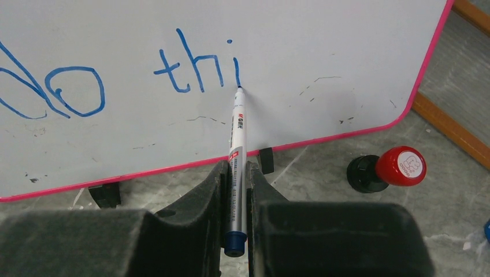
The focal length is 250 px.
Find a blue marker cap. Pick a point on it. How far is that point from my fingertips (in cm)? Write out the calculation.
Where the fingertips would meet: pixel (239, 168), depth ≈ 14.9 cm
Blue marker cap: pixel (235, 238), depth ≈ 10.2 cm
Ahead = object depth - fingertip depth = 10.2 - 14.9 = -4.7 cm
Right of the fingertips ≈ 0.0 cm
Down from the fingertips ≈ 2.3 cm
Total distance = √(ahead² + right² + down²) = √((-4.7)² + 0.0² + 2.3²) = 5.2 cm
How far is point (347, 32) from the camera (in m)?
0.190
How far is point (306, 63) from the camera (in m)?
0.201
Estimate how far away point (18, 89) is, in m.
0.171
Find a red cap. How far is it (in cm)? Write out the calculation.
Pixel: (400, 168)
Edge pixels: (400, 146), (400, 186)
Apparent size = 186 - 146 = 40 px
Actual size ≈ 3.4 cm
Depth = focal length · actual size / apparent size = 250 · 3.4 / 40 = 21.2 cm
